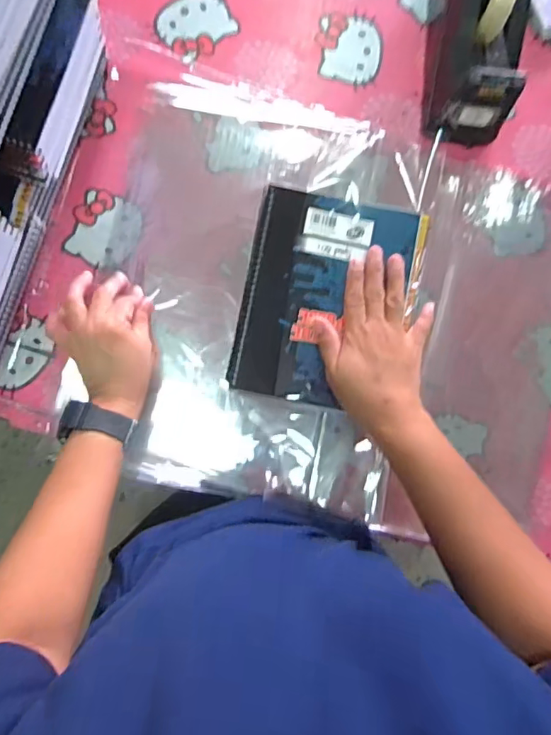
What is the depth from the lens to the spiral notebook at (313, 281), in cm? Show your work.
Edge pixels: (344, 200), (303, 402)
True size across the view: about 19.3 cm
Size in the image = sqrt((344 - 303)^2 + (402 - 200)^2) = 206 px
Focal length: about 510 px
Depth = focal length * true size / size in the image = 510 * 19.3 / 206 = 47.8 cm
